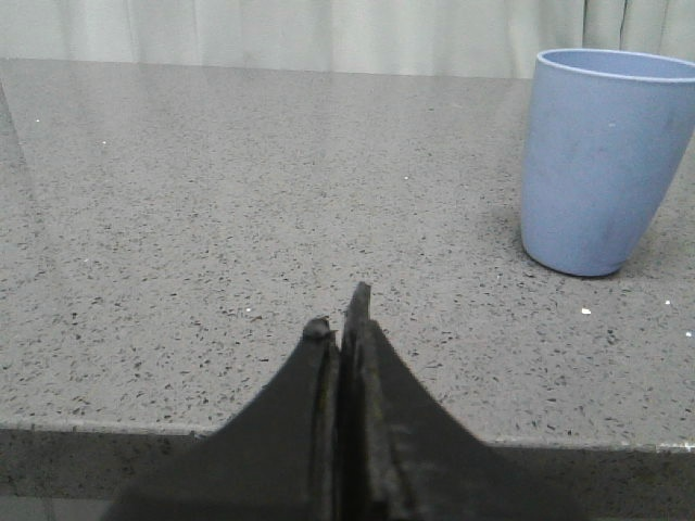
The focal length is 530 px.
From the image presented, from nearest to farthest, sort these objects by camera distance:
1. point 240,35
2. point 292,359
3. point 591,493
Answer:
point 292,359
point 591,493
point 240,35

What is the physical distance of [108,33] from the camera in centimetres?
73.3

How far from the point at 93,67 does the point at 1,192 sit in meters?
0.422

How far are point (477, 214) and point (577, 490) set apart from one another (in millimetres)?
190

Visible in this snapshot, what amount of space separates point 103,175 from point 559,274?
0.313 metres

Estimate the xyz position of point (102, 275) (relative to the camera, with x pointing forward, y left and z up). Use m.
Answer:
(0.269, 0.123, -0.019)

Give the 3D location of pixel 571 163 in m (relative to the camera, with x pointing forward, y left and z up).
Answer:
(0.252, -0.105, 0.034)

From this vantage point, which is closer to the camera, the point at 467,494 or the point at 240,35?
the point at 467,494

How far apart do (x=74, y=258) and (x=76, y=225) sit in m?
0.043

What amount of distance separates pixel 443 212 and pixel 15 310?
24.3cm

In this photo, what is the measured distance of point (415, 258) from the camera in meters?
0.295

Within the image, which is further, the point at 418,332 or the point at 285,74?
the point at 285,74

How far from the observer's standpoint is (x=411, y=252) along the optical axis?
11.88 inches

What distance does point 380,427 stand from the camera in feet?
0.247

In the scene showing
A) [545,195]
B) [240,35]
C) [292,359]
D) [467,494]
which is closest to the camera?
[467,494]

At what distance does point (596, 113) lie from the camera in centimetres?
23.4

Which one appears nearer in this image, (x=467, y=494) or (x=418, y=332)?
(x=467, y=494)

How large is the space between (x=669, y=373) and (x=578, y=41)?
2.036 feet

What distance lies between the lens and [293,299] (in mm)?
257

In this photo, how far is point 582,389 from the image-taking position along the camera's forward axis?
0.686ft

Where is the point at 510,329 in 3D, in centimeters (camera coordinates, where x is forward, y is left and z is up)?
(24.1, -7.3, -4.2)

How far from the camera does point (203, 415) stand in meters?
0.191

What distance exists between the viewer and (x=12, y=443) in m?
0.186
